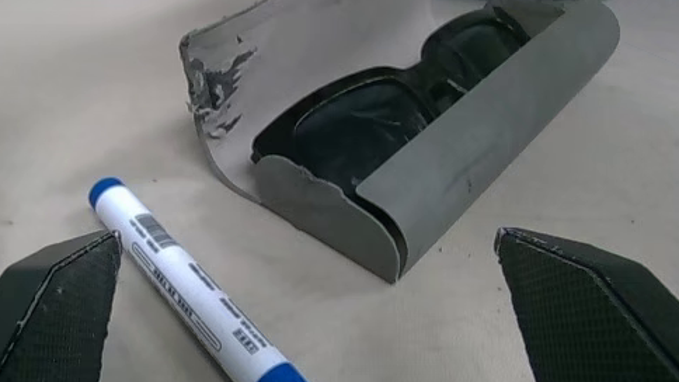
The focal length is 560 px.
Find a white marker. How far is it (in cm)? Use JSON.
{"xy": [258, 370], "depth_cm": 13.4}
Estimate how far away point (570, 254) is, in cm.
8.1
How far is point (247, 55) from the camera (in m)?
0.202
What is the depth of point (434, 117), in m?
0.187
